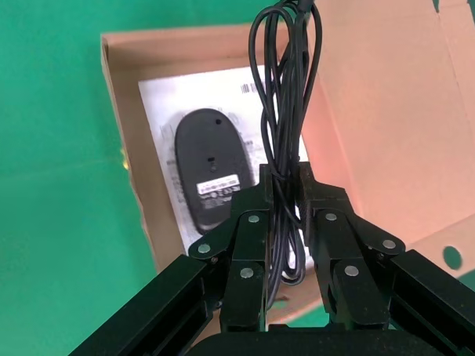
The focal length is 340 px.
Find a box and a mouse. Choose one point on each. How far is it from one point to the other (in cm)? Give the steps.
Box: at (138, 155), depth ~ 29.6 cm
Mouse: at (211, 169), depth ~ 30.2 cm
Offset across the image ~ 6.4 cm
Depth offset = 30.2 - 29.6 = 0.6 cm
Straight-line distance = sqrt(offset across the image**2 + depth offset**2) = sqrt(6.4**2 + 0.6**2) = 6.4 cm
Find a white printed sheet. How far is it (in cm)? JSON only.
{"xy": [164, 104], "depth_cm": 30.9}
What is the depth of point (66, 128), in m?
0.280
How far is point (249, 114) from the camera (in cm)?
34.5
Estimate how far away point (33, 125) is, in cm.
27.1
